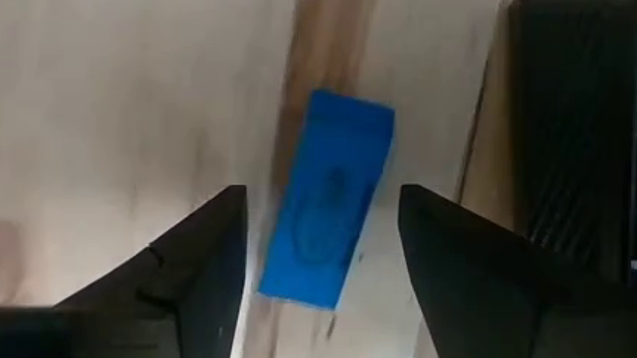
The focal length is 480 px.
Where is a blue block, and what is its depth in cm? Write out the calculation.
Location: (324, 198)
Endpoints: (298, 303), (357, 98)
Size in pixels = √((357 - 298)² + (303 - 98)²) = 213 px
True size ≈ 4.9 cm
Depth = focal length · true size / size in pixels = 480 · 4.9 / 213 = 11.0 cm
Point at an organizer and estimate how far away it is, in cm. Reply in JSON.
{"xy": [631, 135], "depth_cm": 7.2}
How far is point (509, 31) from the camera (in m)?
0.103
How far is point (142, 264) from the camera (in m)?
0.068
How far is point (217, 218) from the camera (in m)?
0.085
